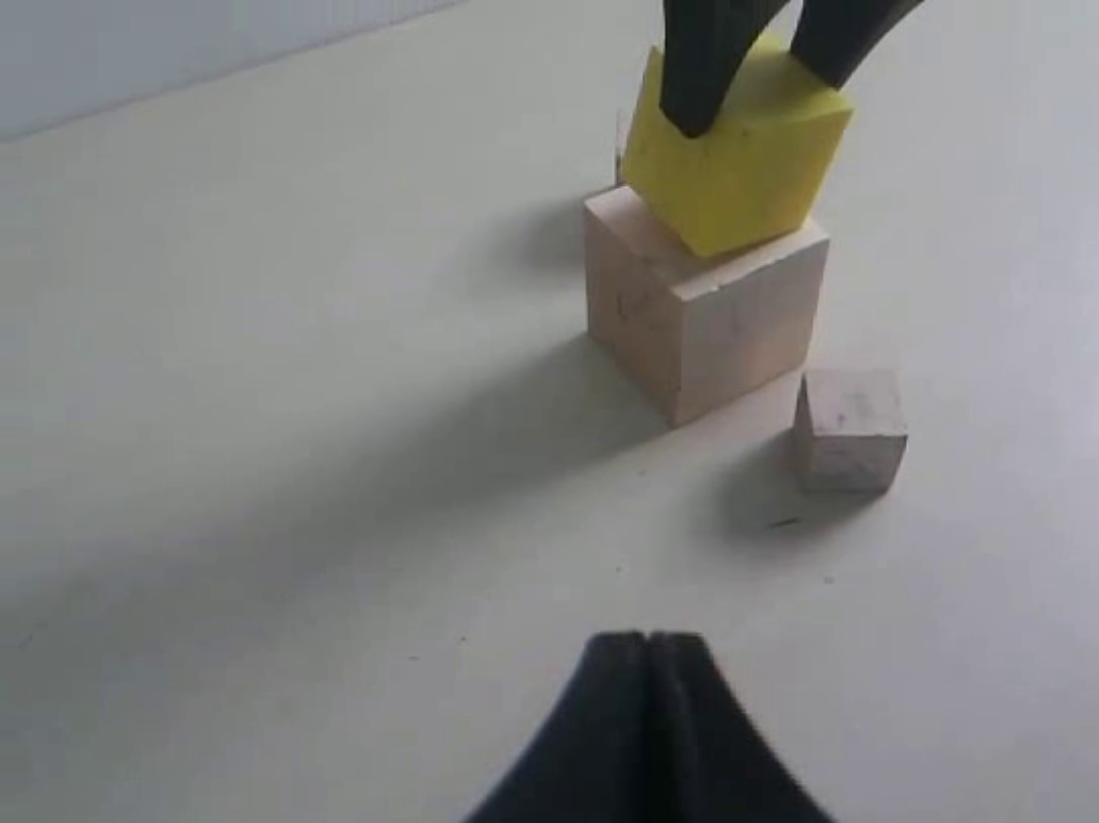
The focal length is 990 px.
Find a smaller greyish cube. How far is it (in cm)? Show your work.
Pixel: (848, 424)
Edge pixels: (850, 371), (850, 491)
Apparent size = 491 − 371 = 120 px
Real size ≈ 5.3 cm
Depth = focal length × real size / apparent size = 990 × 5.3 / 120 = 43.7 cm
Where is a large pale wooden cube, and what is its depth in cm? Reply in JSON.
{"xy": [700, 329], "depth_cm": 42.7}
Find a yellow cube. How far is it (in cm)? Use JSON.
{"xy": [733, 187], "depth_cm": 38.4}
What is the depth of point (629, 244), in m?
0.428
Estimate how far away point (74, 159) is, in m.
0.596
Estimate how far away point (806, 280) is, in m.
0.450
